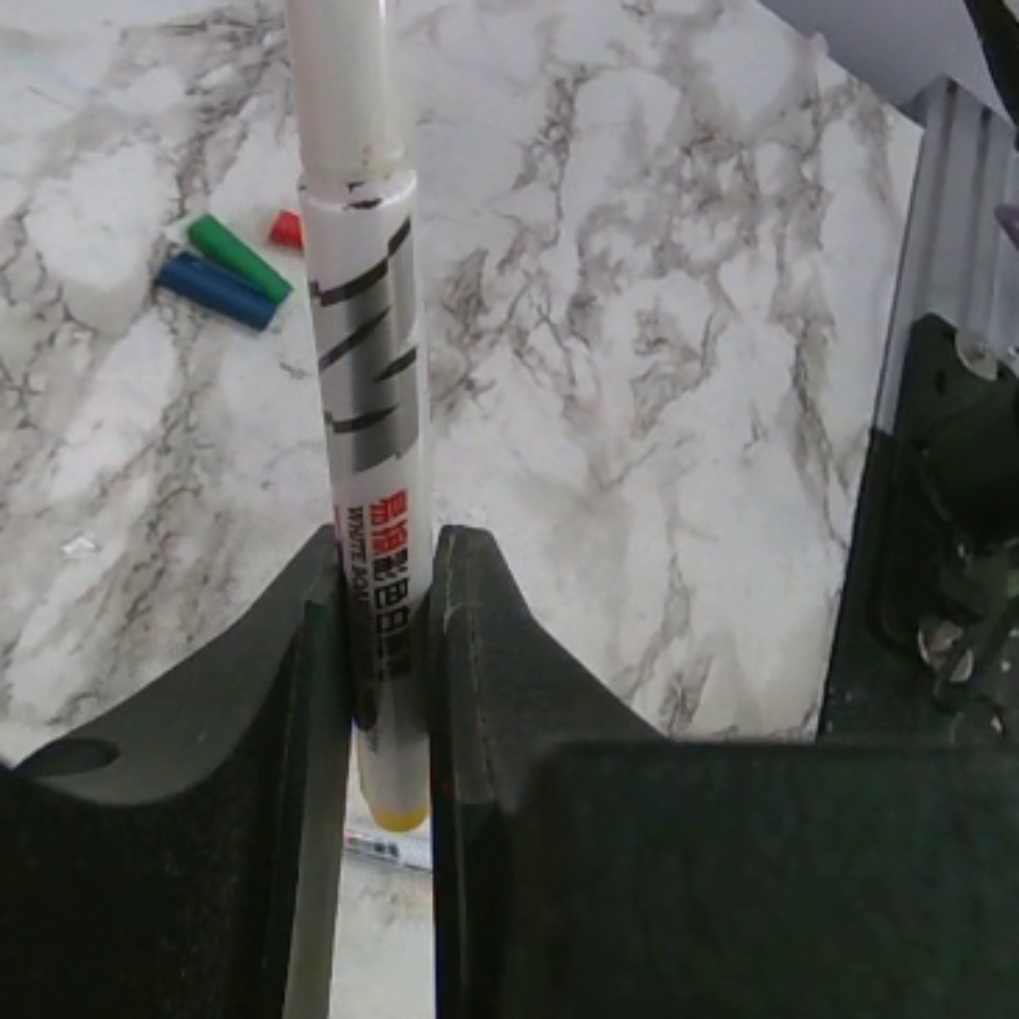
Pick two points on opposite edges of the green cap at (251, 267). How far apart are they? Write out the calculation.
True size ~ 4.0 cm
Opposite edges: (193, 224), (285, 293)
Size in the image = sqrt((285 - 193)**2 + (293 - 224)**2) = 115 px
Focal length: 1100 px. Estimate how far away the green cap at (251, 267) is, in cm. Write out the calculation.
Depth = focal length * true size / size in the image = 1100 * 4.0 / 115 = 38.3 cm
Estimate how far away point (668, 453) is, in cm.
45.8
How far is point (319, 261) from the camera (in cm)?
9.1
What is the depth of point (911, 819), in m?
0.034
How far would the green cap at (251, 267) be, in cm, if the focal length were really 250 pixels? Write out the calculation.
Depth = focal length * true size / size in the image = 250 * 4.0 / 115 = 8.7 cm
